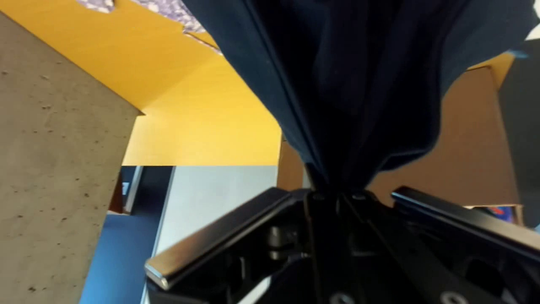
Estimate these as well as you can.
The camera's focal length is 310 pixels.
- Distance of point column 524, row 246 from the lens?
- approximately 96 millimetres
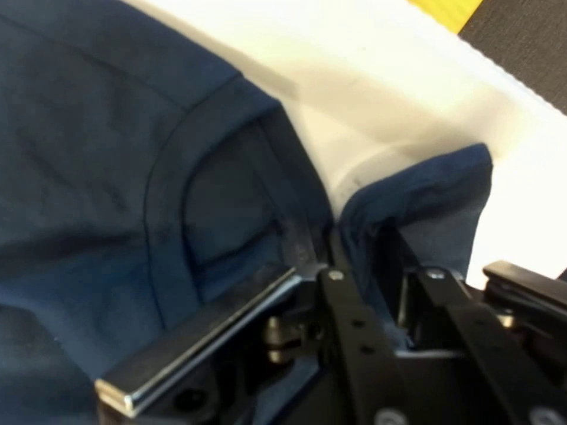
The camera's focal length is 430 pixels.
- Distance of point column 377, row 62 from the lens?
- approximately 137 millimetres
